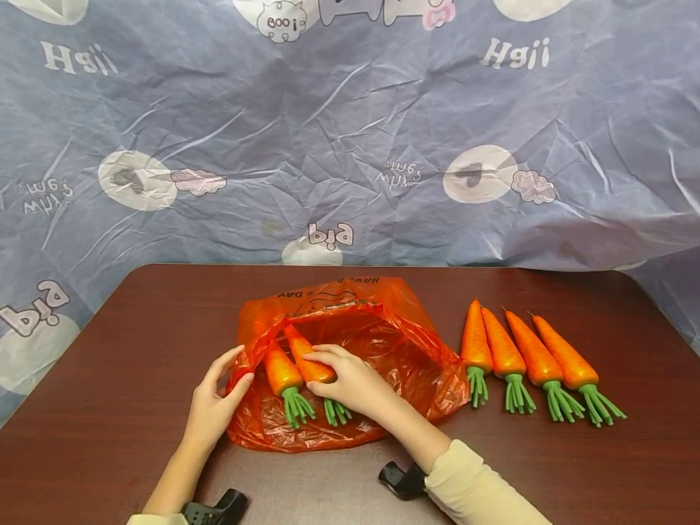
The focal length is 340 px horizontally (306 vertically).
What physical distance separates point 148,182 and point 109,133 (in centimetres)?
10.3

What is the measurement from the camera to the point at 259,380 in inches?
20.37

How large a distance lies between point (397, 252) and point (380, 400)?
0.448 m

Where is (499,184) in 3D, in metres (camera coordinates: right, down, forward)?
(0.279, -0.163, 0.642)

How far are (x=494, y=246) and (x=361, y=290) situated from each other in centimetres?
33.0

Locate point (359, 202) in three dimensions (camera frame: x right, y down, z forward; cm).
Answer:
(1.8, -13.1, 67.6)

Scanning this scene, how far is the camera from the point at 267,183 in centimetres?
64.5

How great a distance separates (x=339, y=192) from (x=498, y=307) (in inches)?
14.76

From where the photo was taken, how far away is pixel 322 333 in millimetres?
569

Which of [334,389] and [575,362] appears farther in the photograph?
[575,362]

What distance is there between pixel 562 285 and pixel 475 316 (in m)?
0.241

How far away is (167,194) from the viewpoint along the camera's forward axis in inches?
25.73

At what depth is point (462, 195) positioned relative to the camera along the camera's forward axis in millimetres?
673

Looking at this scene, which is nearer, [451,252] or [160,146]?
[160,146]

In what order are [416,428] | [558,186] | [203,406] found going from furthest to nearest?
[558,186] → [203,406] → [416,428]

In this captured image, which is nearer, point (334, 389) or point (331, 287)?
point (334, 389)

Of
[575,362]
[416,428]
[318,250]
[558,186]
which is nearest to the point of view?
[416,428]

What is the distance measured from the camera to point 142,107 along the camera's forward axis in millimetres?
533

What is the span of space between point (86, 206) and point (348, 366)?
58.3 cm

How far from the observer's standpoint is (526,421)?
456mm

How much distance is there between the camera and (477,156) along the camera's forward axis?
613mm

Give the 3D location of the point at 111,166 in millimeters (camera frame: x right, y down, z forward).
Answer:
(-420, -187, 607)

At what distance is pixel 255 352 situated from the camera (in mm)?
461
